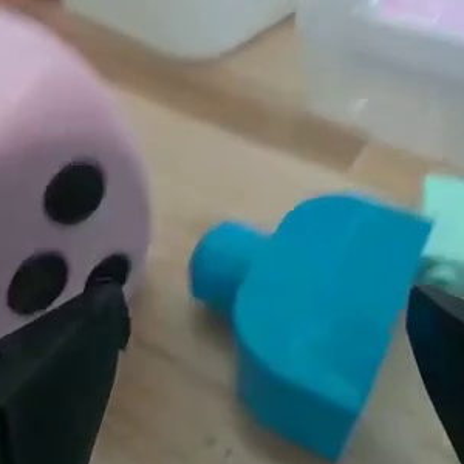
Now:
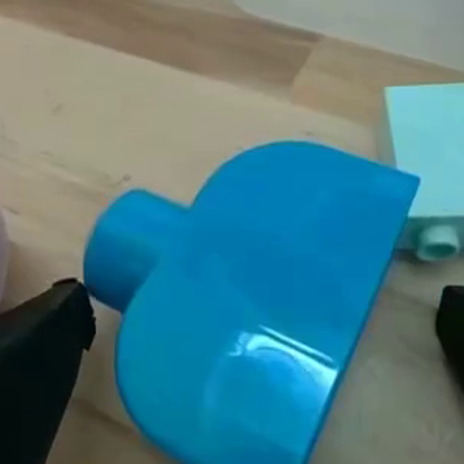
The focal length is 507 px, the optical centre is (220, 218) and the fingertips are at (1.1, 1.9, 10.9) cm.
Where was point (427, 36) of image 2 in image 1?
[448, 143]
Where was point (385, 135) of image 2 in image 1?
[420, 207]
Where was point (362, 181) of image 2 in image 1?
[389, 223]
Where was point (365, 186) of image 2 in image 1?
[391, 226]
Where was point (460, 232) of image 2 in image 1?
[457, 274]
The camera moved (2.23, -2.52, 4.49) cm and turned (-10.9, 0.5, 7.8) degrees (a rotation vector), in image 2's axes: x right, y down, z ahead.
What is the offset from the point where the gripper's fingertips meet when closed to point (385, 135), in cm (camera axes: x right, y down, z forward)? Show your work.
Match in image 1: (420, 207)
Lens distortion: small
Without the rotation = (420, 207) rotated by (10.9, -0.5, -7.8) degrees = (410, 82)
Shift in y = 82 - 135 = -53 px
Pixels from centre = 82 - 218 = -136 px
Depth = (focal length * move down - pixels from centre * move ahead) / shift = (507 * (-2.52) - (-136) * 4.49) / (-53) = (-1277.64 - (-610.64)) / (-53) = -667 / (-53) = 12.6 cm
Right of the camera = (x - centre x) * depth / focal length = (385 - 220) * 12.6 / 507 = 4.1 cm
Down from the camera = (y - centre y) * depth / focal length = (135 - 218) * 12.6 / 507 = -2.1 cm
Offset = (right, down, depth) - fingertips = (4.1, -2.1, 12.6) - (1.1, 1.9, 10.9) = (3.0, -4.0, 1.7) cm
Between the fingers? no
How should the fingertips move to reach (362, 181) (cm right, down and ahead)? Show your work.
Match in image 1: (389, 223)
Lens distortion: small
Without the rotation = (389, 223) rotated by (10.9, -0.5, -7.8) degrees = (380, 103)
Shift in y = 103 - 181 = -78 px
Pixels from centre = 103 - 218 = -115 px
Depth = (focal length * move down - pixels from centre * move ahead) / shift = (507 * (-2.52) - (-115) * 4.49) / (-78) = (-1277.64 - (-516.35)) / (-78) = -761.29 / (-78) = 9.8 cm
Right of the camera = (x - centre x) * depth / focal length = (362 - 220) * 9.8 / 507 = 2.7 cm
Down from the camera = (y - centre y) * depth / focal length = (181 - 218) * 9.8 / 507 = -0.7 cm
Offset = (right, down, depth) - fingertips = (2.7, -0.7, 9.8) - (1.1, 1.9, 10.9) = (1.6, -2.6, -1.1) cm
Between the fingers? no
